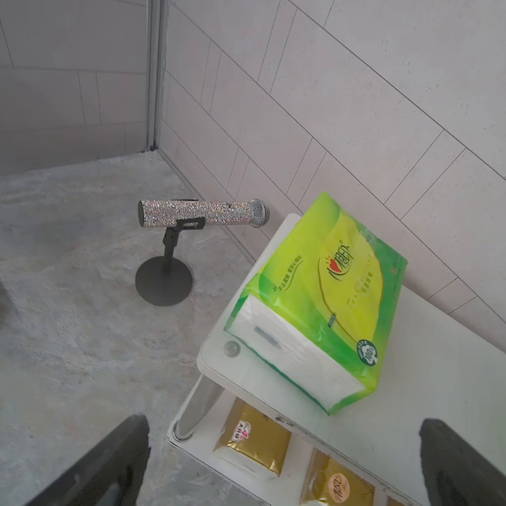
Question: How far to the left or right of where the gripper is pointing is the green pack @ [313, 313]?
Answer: 0.7 in to the right.

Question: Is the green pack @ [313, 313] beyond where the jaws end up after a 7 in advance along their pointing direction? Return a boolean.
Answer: False

